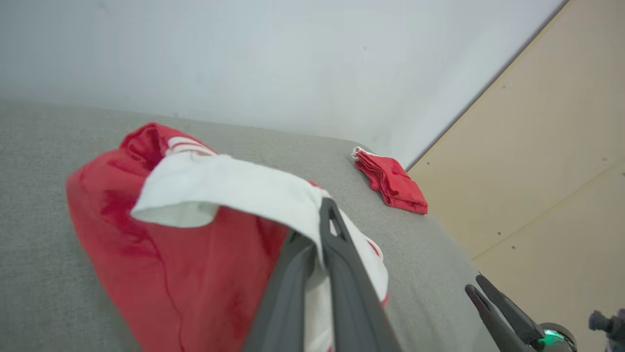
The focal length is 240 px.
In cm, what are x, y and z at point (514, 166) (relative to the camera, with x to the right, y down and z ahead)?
(93.1, -9.5, 107.4)

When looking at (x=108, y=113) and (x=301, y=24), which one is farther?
(x=301, y=24)

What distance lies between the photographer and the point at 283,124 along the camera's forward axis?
0.697 metres

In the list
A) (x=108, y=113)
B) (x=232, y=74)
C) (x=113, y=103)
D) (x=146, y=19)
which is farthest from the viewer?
(x=232, y=74)

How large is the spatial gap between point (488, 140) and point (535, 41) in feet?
1.493

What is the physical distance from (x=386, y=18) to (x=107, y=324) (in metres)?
0.786

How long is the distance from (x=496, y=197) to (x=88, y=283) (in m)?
1.429

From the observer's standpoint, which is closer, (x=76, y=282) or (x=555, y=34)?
(x=76, y=282)

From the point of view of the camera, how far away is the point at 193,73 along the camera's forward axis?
1.564 feet

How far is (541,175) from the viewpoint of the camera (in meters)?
1.006

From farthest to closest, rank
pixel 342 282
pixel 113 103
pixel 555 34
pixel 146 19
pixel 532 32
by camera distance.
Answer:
pixel 532 32 → pixel 555 34 → pixel 113 103 → pixel 146 19 → pixel 342 282

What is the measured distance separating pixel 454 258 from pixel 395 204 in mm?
170

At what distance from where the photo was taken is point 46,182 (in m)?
0.191

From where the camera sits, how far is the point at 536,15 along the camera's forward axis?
96.7 cm

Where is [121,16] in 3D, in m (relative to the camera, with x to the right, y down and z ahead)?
(-0.303, -0.271, 0.359)

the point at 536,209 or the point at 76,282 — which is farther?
the point at 536,209

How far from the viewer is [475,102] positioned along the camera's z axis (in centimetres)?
117.9

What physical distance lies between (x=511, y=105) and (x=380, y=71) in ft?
2.530

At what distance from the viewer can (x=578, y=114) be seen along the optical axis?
90.5 cm

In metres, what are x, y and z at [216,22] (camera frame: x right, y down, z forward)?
(-0.180, -0.306, 0.436)

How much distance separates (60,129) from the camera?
23.9 centimetres

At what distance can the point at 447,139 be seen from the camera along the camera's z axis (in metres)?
1.278

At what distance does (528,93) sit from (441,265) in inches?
42.78
